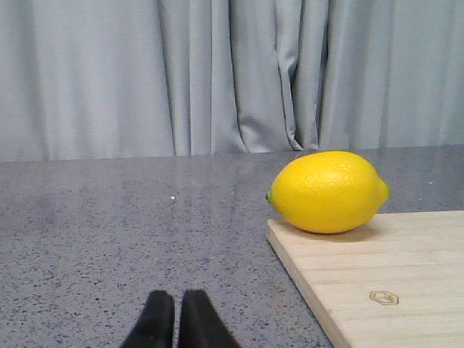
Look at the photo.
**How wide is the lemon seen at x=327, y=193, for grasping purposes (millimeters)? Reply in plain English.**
Side to side, the width of the lemon seen at x=327, y=193 is about 74 mm.

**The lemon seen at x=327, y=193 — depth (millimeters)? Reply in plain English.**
The camera is separated from the lemon seen at x=327, y=193 by 345 mm.

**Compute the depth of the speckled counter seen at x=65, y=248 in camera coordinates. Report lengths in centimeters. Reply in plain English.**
From where the picture was taken, the speckled counter seen at x=65, y=248 is about 40.5 cm away.

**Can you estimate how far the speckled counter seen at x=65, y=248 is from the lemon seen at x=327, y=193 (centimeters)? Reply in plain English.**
Measured point to point, the lemon seen at x=327, y=193 and the speckled counter seen at x=65, y=248 are 22.6 cm apart.

